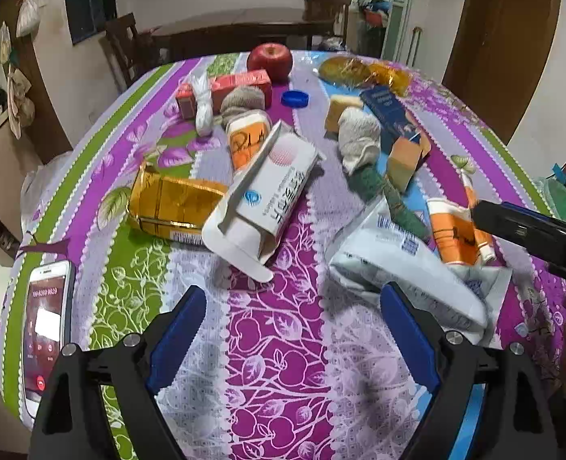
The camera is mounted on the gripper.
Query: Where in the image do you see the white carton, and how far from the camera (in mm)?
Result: (268,195), 174 mm
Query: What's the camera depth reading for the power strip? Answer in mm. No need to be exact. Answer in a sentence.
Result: I'd need a view that shows the power strip, and this one doesn't.
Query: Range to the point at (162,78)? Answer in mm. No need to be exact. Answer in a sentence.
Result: The distance between the lens and the point at (162,78) is 439 mm.
